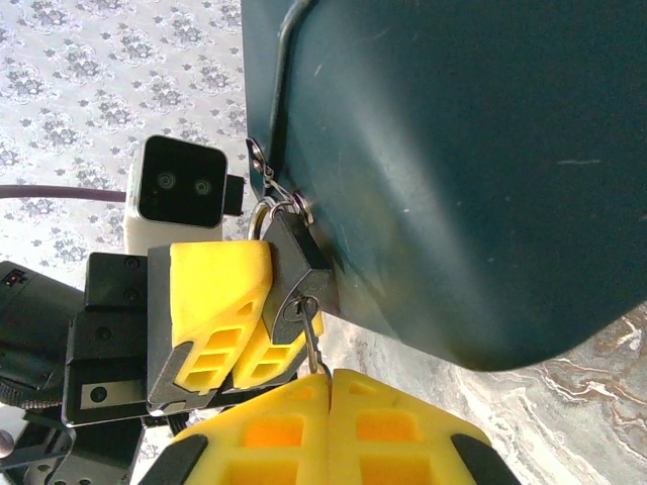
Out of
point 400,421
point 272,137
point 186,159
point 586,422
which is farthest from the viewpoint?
point 186,159

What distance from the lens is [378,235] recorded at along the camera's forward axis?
2.95 inches

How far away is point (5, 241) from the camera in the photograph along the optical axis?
0.597 metres

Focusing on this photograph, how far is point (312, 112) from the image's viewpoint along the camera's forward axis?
0.253ft

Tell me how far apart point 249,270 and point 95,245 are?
0.616 meters

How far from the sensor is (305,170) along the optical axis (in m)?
0.101

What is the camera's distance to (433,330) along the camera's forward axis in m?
0.069

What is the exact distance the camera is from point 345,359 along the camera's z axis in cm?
38.5

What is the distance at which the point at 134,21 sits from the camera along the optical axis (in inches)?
25.31

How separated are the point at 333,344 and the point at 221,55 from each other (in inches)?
21.22

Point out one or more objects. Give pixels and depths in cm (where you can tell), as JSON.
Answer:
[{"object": "key", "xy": [311, 349]}, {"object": "dark blue box", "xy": [455, 152], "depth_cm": 5.3}, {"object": "padlock", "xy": [294, 258], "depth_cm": 11.3}]

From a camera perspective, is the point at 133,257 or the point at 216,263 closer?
the point at 216,263

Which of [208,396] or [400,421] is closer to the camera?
[400,421]

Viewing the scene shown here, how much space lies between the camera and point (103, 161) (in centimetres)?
63.3

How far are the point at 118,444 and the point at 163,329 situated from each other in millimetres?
159

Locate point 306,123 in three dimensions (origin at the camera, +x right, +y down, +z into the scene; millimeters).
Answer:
(-4, -25, 83)

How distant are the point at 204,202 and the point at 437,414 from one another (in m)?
0.164

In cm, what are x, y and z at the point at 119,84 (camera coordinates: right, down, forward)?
(-33.5, -25.9, 63.8)
